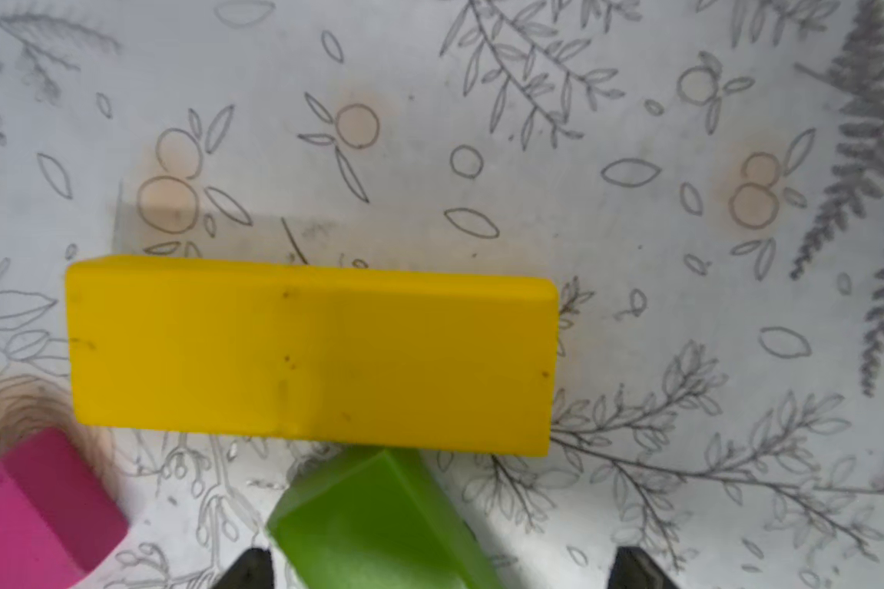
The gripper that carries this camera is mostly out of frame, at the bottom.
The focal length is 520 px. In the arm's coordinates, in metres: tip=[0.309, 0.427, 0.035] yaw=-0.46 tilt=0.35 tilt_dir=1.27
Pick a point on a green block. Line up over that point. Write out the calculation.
Green block: at (375, 539)
Where the gripper would land: (447, 558)
Offset right in the picture ≈ -0.014 m
Offset up in the picture ≈ 0.003 m
Picture right, in the arm's axes = (cos(yaw), sin(yaw)) = (cos(-0.46), sin(-0.46)) = (0.896, -0.444)
Picture up, in the arm's axes = (-sin(yaw), cos(yaw)) = (0.444, 0.896)
Move = offset right * picture right + offset up * picture up = -0.014 * (0.896, -0.444) + 0.003 * (0.444, 0.896) = (-0.011, 0.009) m
Goal = tip + move = (0.309, 0.427) + (-0.011, 0.009) = (0.298, 0.436) m
Distance to move = sqrt((-0.011)^2 + 0.009^2) = 0.014 m
Lined up to begin with (within 0.02 m)? 0.014 < 0.02, so yes
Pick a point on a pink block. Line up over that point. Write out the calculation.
Pink block: at (31, 523)
Where the gripper would land: (447, 558)
Offset right in the picture ≈ -0.084 m
Offset up in the picture ≈ 0.003 m
Picture right, in the arm's axes = (cos(yaw), sin(yaw)) = (cos(-0.46), sin(-0.46)) = (0.896, -0.444)
Picture up, in the arm's axes = (-sin(yaw), cos(yaw)) = (0.444, 0.896)
Move = offset right * picture right + offset up * picture up = -0.084 * (0.896, -0.444) + 0.003 * (0.444, 0.896) = (-0.074, 0.040) m
Goal = tip + move = (0.309, 0.427) + (-0.074, 0.040) = (0.235, 0.467) m
Distance to move = sqrt((-0.074)^2 + 0.040^2) = 0.084 m
Lined up to begin with (within 0.02 m)? 0.084 >= 0.02, so no
